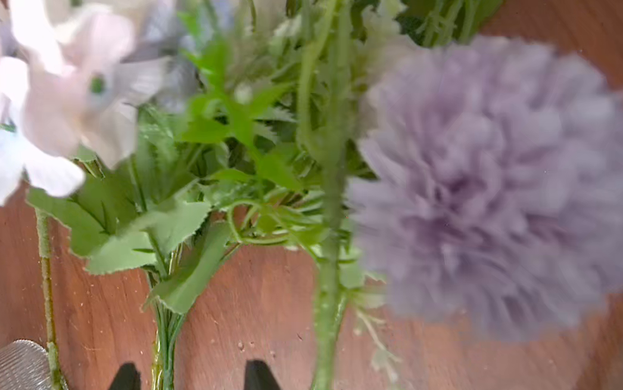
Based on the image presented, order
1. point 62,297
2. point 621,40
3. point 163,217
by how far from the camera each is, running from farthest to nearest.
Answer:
point 62,297 > point 621,40 > point 163,217

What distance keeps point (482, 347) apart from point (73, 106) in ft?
0.602

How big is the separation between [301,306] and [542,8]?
0.499 feet

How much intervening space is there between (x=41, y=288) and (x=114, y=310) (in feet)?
0.242

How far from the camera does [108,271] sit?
0.145m

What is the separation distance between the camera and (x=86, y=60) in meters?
0.098

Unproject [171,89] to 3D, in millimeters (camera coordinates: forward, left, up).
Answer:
(111, 41, 29)

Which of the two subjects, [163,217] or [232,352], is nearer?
[163,217]

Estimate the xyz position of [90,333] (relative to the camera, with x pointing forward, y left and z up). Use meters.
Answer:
(0.257, 0.153, -0.092)

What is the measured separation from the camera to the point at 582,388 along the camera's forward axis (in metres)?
0.191

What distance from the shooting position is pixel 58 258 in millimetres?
258

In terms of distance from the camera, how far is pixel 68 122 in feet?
0.324

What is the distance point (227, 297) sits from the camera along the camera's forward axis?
0.225 m

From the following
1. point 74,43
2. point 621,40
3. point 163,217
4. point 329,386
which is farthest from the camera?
point 329,386

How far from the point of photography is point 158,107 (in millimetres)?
114

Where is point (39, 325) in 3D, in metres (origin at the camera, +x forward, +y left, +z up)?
(0.272, 0.206, -0.095)

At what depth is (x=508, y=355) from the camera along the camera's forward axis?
0.641 feet

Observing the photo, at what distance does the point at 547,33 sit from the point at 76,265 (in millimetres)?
279

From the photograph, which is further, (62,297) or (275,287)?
(62,297)

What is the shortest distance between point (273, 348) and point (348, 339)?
0.131 feet

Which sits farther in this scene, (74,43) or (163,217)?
(163,217)

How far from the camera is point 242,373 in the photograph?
0.749ft

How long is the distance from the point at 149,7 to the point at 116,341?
0.224 meters
